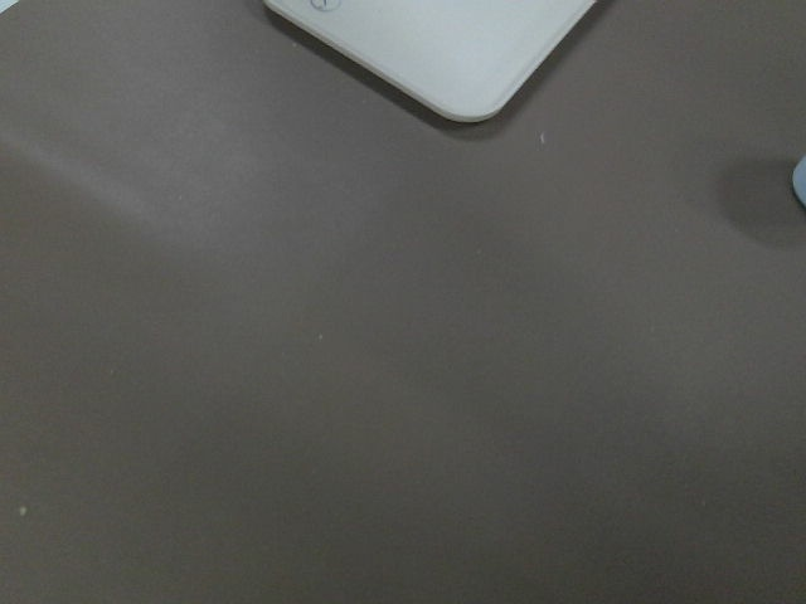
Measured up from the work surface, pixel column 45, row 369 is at zero centimetres.
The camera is thirty-three centimetres above the work surface.
